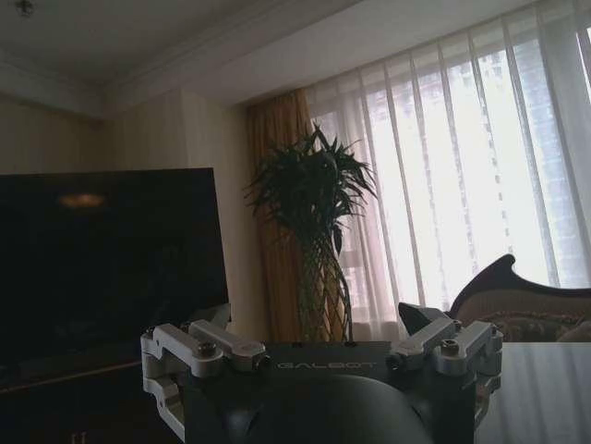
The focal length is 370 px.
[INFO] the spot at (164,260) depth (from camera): 2.01m
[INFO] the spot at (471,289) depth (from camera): 1.78m
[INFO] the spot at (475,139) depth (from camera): 2.29m
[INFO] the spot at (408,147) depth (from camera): 2.48m
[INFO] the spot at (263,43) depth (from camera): 2.01m
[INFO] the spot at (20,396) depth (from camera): 1.64m
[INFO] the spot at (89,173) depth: 1.96m
